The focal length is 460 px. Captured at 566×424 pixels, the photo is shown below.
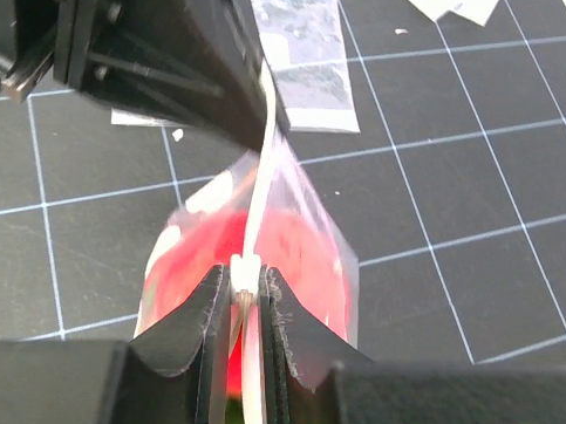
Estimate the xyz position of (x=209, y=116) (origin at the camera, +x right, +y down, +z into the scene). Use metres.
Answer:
(-0.029, -0.037, 0.177)

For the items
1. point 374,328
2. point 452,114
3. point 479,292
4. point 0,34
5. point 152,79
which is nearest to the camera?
point 0,34

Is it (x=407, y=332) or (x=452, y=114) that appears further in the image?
(x=452, y=114)

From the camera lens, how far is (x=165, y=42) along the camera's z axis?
148 millimetres

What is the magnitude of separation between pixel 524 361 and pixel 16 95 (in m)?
0.442

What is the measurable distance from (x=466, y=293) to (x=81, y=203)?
1.140 ft

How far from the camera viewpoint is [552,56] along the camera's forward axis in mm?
554

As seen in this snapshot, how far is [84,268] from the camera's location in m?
0.351

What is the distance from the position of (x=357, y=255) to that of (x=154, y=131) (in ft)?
0.696

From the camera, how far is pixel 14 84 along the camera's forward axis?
0.139 m

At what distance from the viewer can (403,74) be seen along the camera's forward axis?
0.492 meters

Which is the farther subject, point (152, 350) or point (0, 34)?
point (0, 34)

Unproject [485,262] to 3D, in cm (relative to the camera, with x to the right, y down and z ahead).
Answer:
(19.0, 4.8, 44.1)

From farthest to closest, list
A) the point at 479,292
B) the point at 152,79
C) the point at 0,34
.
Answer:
the point at 479,292, the point at 152,79, the point at 0,34

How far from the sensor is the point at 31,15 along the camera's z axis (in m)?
0.130

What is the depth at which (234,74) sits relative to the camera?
0.503ft

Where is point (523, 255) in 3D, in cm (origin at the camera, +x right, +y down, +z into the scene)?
(23.0, 4.2, 45.4)

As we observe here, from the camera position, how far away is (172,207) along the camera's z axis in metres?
0.385

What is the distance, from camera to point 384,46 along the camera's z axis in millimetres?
498

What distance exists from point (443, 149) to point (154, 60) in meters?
0.379

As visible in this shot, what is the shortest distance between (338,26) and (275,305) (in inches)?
17.44

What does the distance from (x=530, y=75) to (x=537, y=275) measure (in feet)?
0.766

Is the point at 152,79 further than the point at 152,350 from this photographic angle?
Yes
